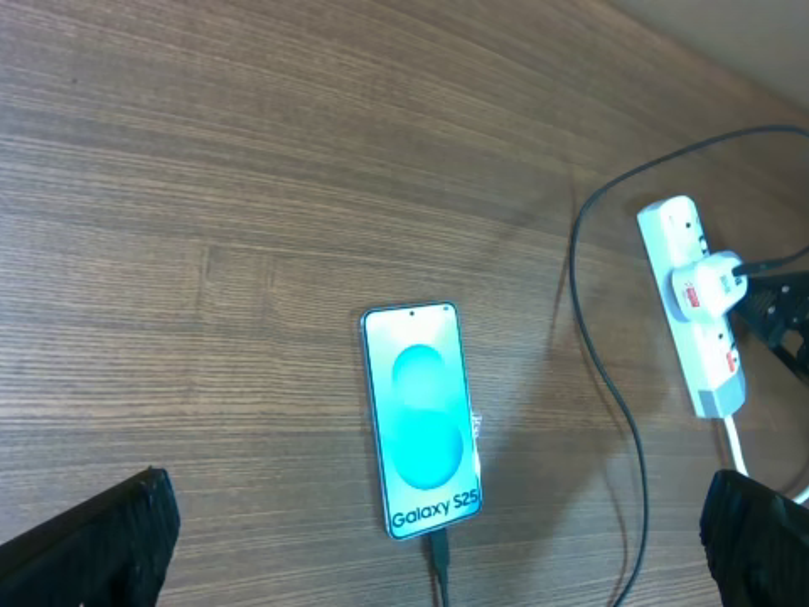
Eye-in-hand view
Longest visible extent of the phone?
1) 25.9 centimetres
2) 80.2 centimetres
3) 45.5 centimetres
4) 14.7 centimetres
4
Work out how far the phone is from the camera's viewpoint.
1) 61.1 centimetres
2) 36.1 centimetres
2
